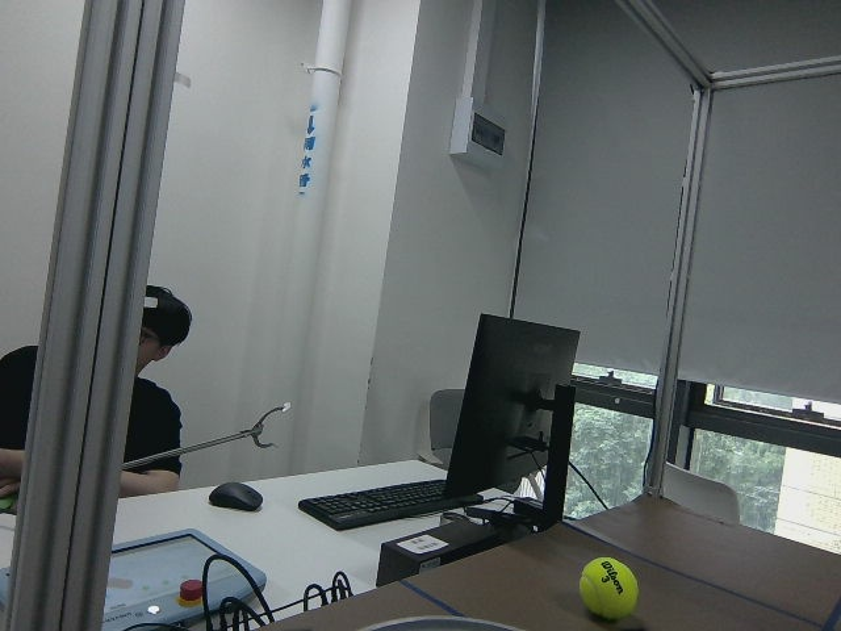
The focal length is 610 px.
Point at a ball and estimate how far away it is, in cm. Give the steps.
Location: (609, 588)
Edge pixels: (580, 588), (637, 588)
Apparent size = 637 - 580 = 57 px
Actual size ≈ 6.7 cm
Depth = focal length * actual size / apparent size = 610 * 6.7 / 57 = 71.7 cm
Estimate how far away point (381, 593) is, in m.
0.719
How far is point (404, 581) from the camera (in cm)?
75.9
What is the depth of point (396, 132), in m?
2.600
